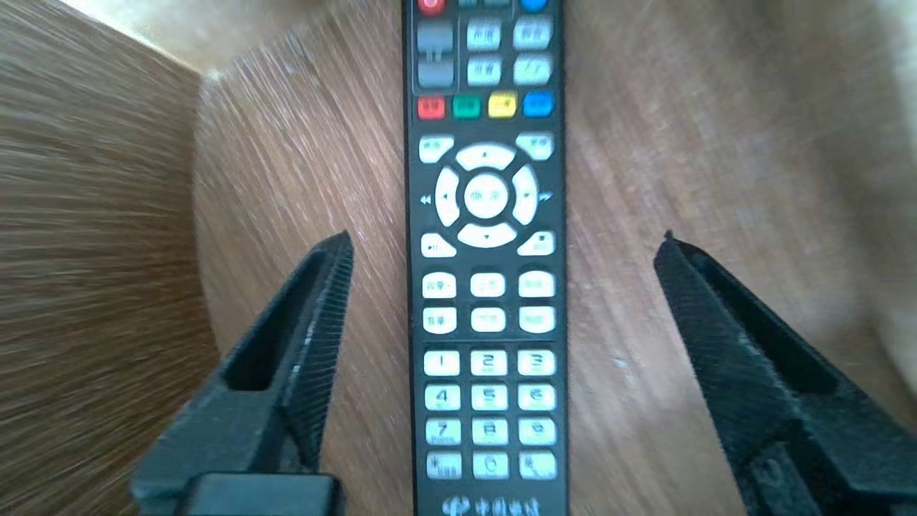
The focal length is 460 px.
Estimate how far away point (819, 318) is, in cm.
15.8
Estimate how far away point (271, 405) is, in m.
0.07
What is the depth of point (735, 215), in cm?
15.7
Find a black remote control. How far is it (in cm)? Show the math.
Location: (482, 44)
Edge pixels: (409, 259), (564, 256)
Span in pixels = sqrt((564 - 409)^2 + (259 - 256)^2) = 155 px
Actual span ≈ 4.9 cm
Distance = focal length * actual span / span in pixels = 460 * 4.9 / 155 = 14.5 cm
